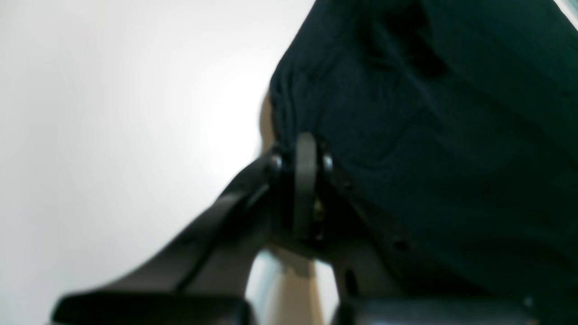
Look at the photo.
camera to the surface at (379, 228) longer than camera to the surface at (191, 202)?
No.
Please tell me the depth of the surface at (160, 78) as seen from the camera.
Roughly 12.4 cm.
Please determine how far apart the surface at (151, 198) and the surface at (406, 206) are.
Roughly 14.8 cm.
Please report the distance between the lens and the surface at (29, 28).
Roughly 11.5 cm.
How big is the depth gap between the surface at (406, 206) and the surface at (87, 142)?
Roughly 5.5 cm.
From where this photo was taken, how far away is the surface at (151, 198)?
Roughly 10.8 cm.
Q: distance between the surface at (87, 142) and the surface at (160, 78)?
Roughly 4.4 cm.
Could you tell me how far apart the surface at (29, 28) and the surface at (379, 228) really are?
Roughly 17.9 cm.
